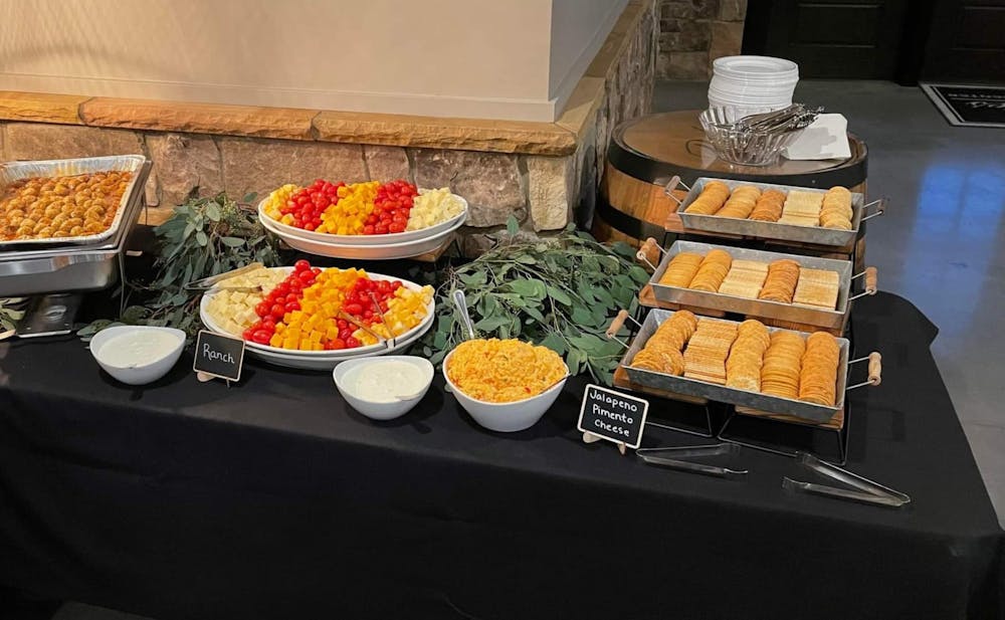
Along the camera's viewing axis, the white ceramic bowl located at 506,410 is 2.17 metres out.
The estimated depth of the fruit and cheese platter located at 318,314 from the camera is 2.37 metres.
Between the metal basket and the metal cracker tray located at 728,391, the one lying at greater depth is the metal basket.
Judging by eye, pixel 224,235 is 2.73 metres from the camera.
Measured from the camera, the wooden barrel is 2.71 metres away.
Measured from the camera, the metal tong located at 847,478 is 2.09 metres away.
